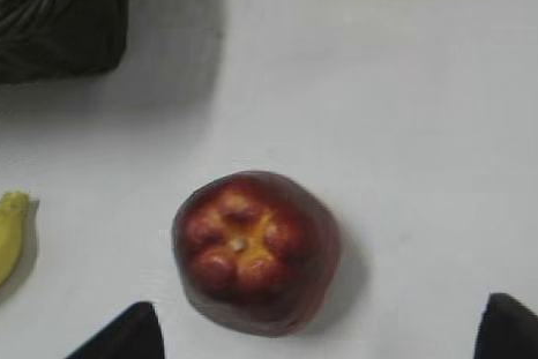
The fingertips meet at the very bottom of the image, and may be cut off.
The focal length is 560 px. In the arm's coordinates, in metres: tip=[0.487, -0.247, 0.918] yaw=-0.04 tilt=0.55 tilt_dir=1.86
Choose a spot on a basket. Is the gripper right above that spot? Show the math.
Basket: at (28, 25)
Where the gripper would land: (374, 310)
Offset right in the image ~ -0.119 m
Offset up in the image ~ 0.108 m
Image right, in the arm's axes = (cos(yaw), sin(yaw)) = (cos(-0.04), sin(-0.04)) = (0.999, -0.040)
Image up, in the arm's axes = (-sin(yaw), cos(yaw)) = (0.040, 0.999)
Move = offset right * image right + offset up * image up = -0.119 * (0.999, -0.040) + 0.108 * (0.040, 0.999) = (-0.115, 0.113) m
Goal = tip + move = (0.487, -0.247) + (-0.115, 0.113) = (0.372, -0.134) m
Length of the move = sqrt((-0.115)**2 + 0.113**2) = 0.161 m
Lined up (within 0.02 m)? 0.161 >= 0.02, so no
